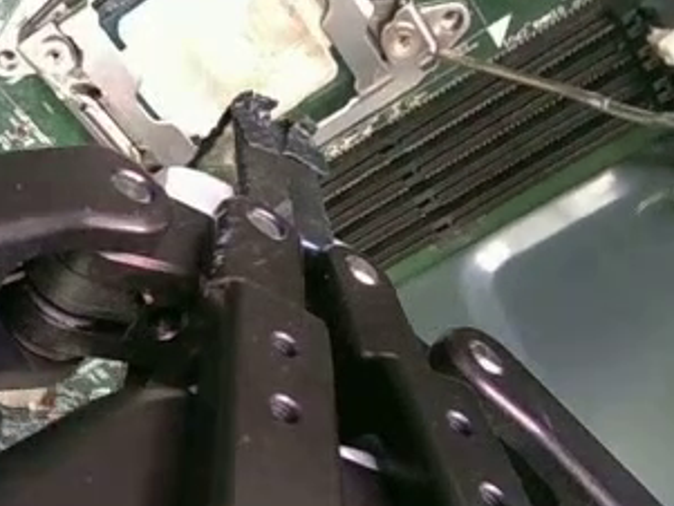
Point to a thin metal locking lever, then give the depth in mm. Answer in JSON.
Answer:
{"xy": [540, 83], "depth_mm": 231}

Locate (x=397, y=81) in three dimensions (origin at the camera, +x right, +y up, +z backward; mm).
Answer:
(15, 43, -225)

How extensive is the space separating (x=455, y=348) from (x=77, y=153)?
5.5cm

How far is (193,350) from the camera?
9.6 cm

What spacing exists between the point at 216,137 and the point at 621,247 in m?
0.124

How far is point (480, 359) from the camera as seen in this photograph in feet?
0.393

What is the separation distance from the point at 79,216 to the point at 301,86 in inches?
4.97

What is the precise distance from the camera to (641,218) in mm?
242

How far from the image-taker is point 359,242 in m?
0.252

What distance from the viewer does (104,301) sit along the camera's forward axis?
4.17 inches

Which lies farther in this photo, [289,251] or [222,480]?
[289,251]

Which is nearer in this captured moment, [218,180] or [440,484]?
[440,484]

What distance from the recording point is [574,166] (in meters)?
0.251

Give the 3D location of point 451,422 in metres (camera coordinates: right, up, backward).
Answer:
(0.012, -0.018, -0.097)

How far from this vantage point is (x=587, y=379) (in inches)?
8.48

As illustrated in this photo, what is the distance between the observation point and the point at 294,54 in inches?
8.33

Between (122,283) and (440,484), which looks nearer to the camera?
(440,484)

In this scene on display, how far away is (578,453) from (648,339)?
0.112 metres
